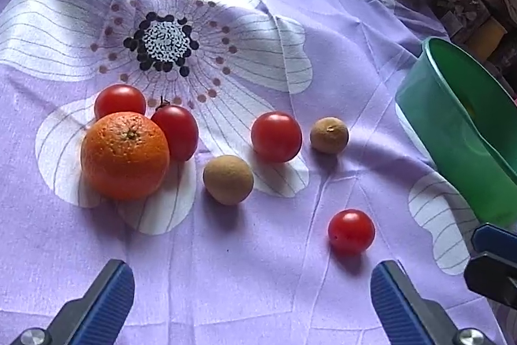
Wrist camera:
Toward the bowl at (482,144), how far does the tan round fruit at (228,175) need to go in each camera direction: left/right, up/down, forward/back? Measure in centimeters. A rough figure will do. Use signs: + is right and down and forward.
[17, -2, 3]
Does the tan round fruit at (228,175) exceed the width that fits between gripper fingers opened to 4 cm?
nope
